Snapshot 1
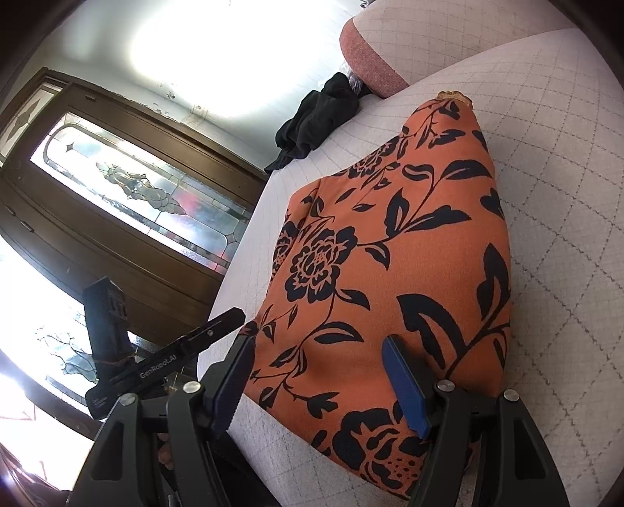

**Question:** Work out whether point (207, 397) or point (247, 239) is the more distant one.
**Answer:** point (247, 239)

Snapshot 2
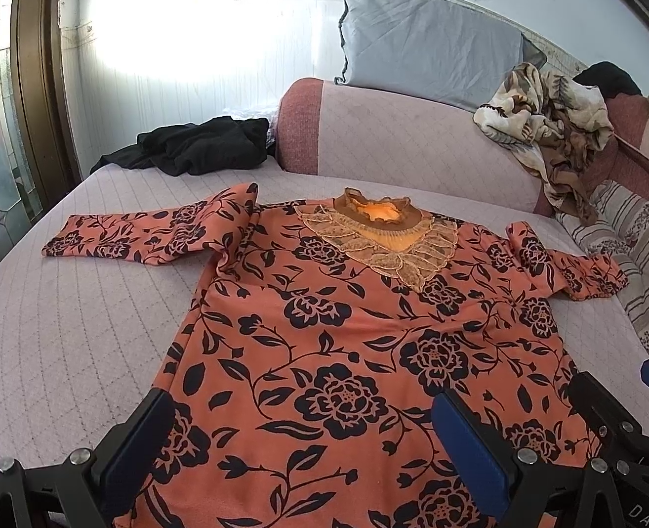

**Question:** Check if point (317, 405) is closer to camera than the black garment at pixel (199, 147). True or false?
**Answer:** true

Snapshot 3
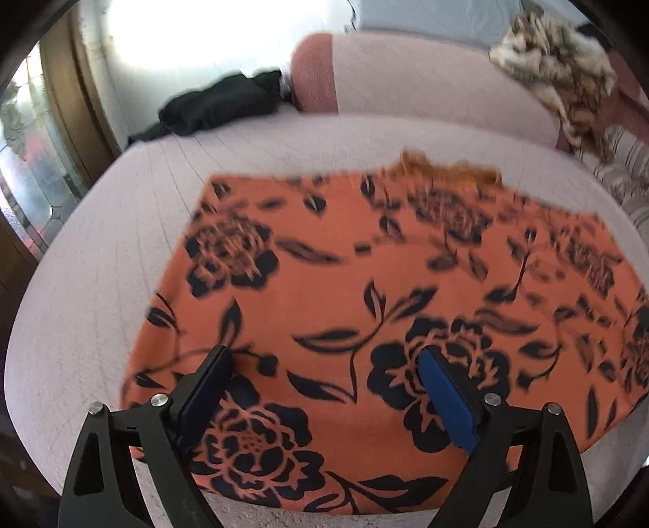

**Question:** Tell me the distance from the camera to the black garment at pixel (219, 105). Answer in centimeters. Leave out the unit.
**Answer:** 36.9

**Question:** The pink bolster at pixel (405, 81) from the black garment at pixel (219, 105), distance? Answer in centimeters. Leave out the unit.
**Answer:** 38.9

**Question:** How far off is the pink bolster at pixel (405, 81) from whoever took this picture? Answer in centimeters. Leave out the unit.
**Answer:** 38.8

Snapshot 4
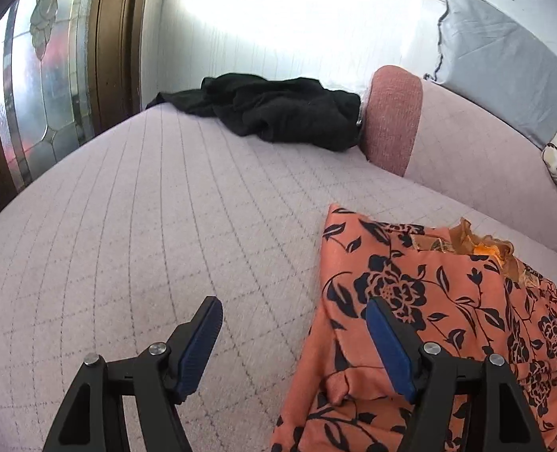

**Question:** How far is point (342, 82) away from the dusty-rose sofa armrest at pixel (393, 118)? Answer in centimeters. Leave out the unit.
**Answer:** 28.1

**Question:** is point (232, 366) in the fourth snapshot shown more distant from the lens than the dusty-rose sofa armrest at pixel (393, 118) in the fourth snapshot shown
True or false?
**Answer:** false

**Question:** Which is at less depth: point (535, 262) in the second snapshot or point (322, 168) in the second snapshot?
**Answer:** point (535, 262) in the second snapshot

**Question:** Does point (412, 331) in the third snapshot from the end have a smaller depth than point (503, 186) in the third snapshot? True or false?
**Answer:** false

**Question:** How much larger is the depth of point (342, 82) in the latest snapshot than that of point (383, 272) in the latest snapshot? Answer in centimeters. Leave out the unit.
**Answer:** 41.5

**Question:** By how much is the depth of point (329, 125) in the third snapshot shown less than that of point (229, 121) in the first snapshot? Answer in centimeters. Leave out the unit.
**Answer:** 63.3

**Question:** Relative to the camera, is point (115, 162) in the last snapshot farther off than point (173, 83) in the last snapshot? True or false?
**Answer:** false

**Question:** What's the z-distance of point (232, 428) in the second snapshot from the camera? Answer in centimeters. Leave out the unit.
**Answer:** 20.6

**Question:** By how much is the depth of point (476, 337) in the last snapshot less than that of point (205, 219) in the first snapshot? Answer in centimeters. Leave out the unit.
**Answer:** 91.3

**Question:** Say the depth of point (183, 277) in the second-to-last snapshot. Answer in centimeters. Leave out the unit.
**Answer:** 15.2

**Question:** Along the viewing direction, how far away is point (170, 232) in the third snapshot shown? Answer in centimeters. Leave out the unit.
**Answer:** 21.6

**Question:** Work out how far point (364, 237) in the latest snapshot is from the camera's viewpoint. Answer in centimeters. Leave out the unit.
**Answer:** 21.8

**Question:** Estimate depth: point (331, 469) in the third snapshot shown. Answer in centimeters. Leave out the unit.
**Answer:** 8.2

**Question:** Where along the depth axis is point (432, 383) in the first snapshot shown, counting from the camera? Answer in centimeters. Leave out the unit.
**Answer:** 7.6

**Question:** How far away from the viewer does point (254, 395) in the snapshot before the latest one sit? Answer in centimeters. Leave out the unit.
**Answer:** 10.6

